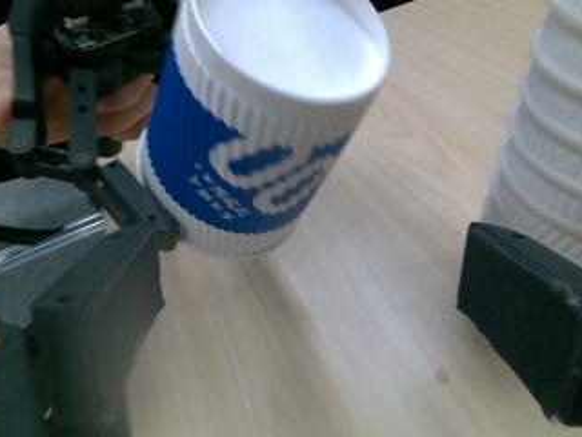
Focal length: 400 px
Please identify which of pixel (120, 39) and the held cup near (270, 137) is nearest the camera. the held cup near (270, 137)
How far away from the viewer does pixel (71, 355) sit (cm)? 6.1 cm
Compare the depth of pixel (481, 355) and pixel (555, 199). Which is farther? pixel (481, 355)
